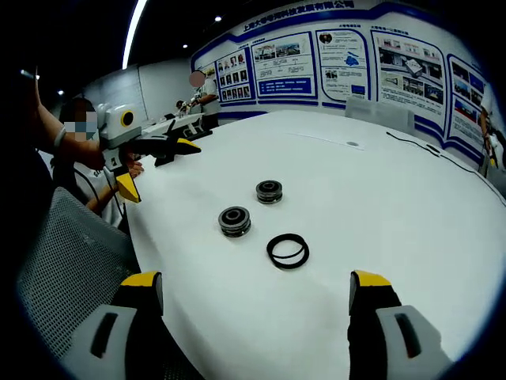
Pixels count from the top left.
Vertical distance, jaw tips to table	3.7 cm
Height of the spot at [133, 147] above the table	12.2 cm
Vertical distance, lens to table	16.0 cm
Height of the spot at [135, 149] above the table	11.7 cm
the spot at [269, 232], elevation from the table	0.0 cm
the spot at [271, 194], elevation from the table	1.6 cm
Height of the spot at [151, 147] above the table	11.1 cm
